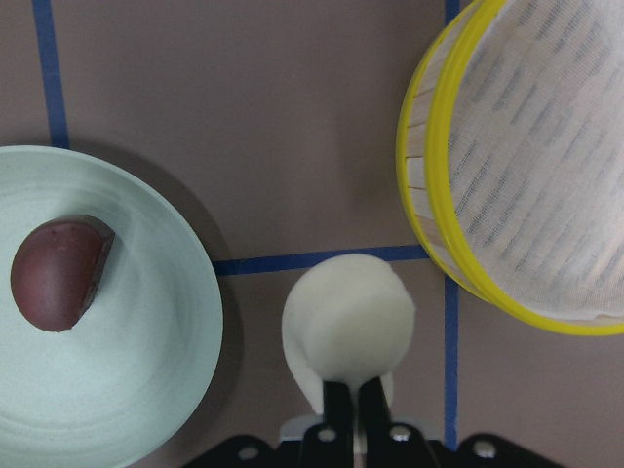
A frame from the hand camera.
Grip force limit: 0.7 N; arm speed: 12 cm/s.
(1) Depth estimate for the spot at (x=447, y=196), please. (in inches) Round it. Return JSON.
Solution: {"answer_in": 9}
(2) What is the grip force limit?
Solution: 0.7 N
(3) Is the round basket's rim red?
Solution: No, it's yellow.
(4) closer to camera: the cream-white bun near (x=350, y=322) or the spot at (x=227, y=197)? Return JSON.
Solution: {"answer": "cream-white bun near (x=350, y=322)"}
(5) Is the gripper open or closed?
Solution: Mostly closed
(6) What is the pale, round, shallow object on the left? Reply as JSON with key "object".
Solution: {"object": "plate"}
(7) How far into the scene is the spot at (x=250, y=42), counting from the camera, in inches? Round it. Return JSON.
Solution: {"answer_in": 11}
